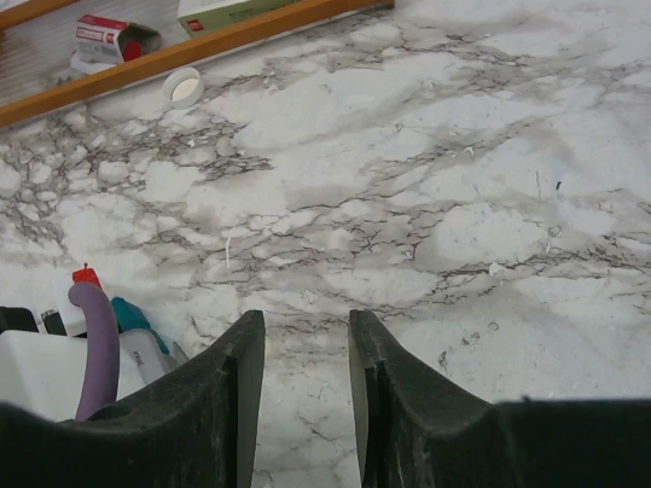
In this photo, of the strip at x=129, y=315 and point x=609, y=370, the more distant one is the strip at x=129, y=315.
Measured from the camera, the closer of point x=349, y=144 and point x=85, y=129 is point x=349, y=144.
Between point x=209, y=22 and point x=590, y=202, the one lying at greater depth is point x=209, y=22.
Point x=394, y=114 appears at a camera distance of 37 cm.
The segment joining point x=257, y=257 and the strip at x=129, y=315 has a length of 10 cm.
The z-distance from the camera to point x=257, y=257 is 35 cm.
